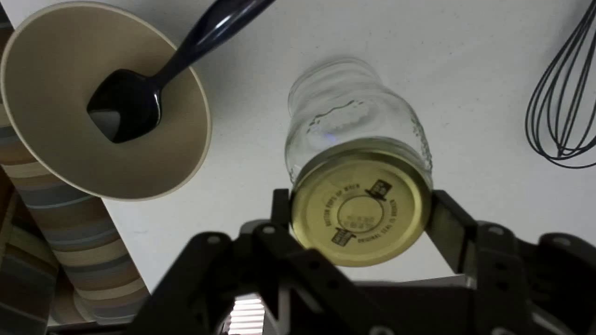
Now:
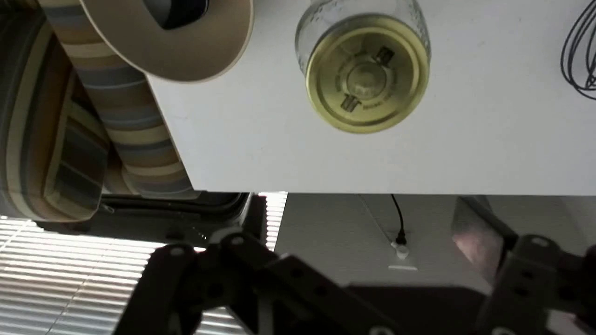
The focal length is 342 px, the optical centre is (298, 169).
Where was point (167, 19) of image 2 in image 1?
[116, 134]
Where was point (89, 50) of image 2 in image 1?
[30, 168]
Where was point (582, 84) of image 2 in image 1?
[553, 154]
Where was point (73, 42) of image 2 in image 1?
[12, 162]
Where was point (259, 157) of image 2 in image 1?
hidden
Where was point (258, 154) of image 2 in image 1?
hidden
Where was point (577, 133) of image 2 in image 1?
[558, 199]
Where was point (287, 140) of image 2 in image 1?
hidden
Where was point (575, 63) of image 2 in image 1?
[540, 133]
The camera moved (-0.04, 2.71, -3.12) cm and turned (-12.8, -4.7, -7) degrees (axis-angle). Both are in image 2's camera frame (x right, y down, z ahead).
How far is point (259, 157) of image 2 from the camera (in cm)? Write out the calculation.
Same point in image 1: hidden, so can't triangulate
Depth by eye ~ 44.9 cm
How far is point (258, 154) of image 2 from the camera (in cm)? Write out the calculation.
Same point in image 1: hidden, so can't triangulate
Depth by eye ~ 44.7 cm
